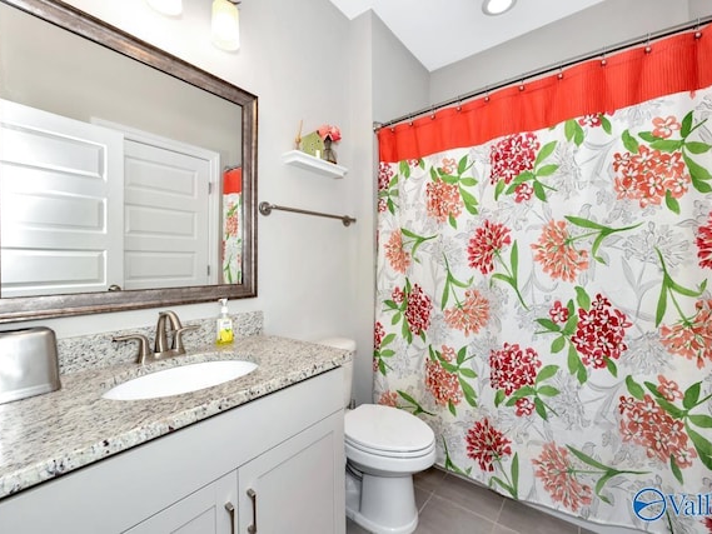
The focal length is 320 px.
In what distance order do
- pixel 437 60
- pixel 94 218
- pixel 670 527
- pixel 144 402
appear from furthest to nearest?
pixel 437 60 > pixel 670 527 > pixel 94 218 > pixel 144 402

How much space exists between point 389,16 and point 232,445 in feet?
7.56

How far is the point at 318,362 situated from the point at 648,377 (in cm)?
125

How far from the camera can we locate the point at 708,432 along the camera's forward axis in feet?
3.62

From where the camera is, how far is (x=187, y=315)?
1.23m

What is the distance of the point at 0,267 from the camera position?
0.85m

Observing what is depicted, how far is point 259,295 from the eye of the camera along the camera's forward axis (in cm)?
148

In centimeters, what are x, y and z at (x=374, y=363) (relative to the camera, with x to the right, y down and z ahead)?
(12, 59, 196)

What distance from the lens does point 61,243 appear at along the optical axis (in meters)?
0.95

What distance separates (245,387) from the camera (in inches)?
33.4

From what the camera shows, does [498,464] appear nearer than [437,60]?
Yes

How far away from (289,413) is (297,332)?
2.35 feet

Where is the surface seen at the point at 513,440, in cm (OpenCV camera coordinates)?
(74, 82, 149)

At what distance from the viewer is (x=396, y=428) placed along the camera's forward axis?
4.74 feet

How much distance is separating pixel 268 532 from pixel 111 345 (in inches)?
28.6

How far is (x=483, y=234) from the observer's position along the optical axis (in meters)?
1.57

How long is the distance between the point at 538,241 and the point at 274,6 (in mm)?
1666

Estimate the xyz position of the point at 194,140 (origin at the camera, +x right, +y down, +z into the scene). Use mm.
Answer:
(-633, -497, 1275)

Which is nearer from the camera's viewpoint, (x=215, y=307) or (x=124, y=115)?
(x=124, y=115)

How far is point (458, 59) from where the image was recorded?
7.59 feet

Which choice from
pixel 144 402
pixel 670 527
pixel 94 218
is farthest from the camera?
pixel 670 527

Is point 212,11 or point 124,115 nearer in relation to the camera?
point 124,115

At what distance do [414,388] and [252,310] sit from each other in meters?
1.01
